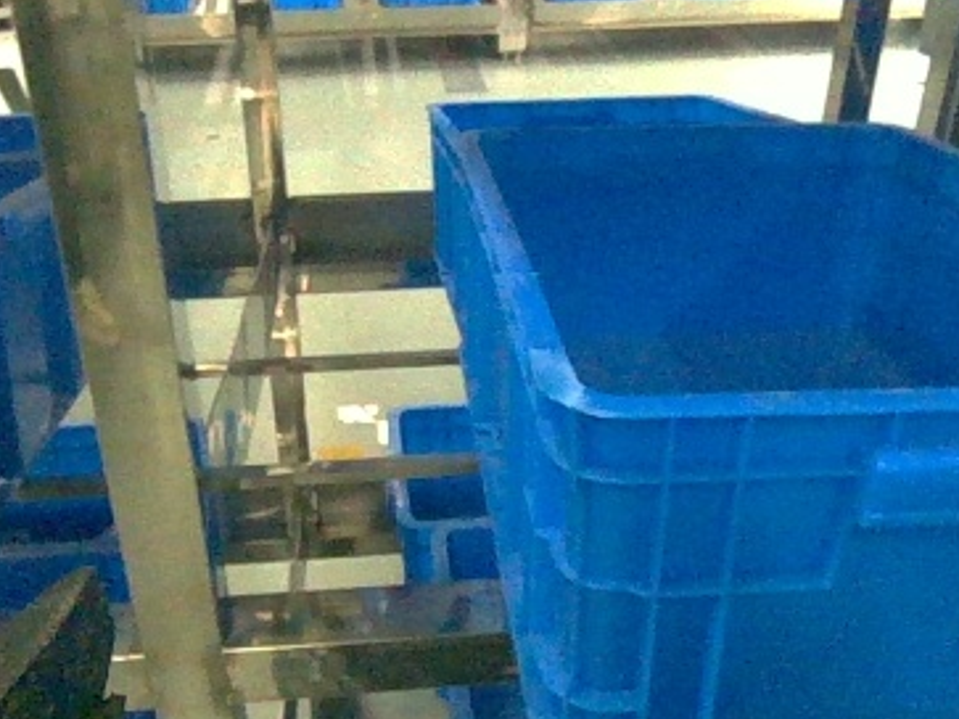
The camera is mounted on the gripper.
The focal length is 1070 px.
Which way is the crate at column 836, row 448 from the gripper, left or right?
Options: left | right
Answer: right
How far is the crate at column 836, row 448 in front of your fingers, counting only the direction they point?
Options: 22cm | 39cm | 126cm | 70cm
Answer: 22cm
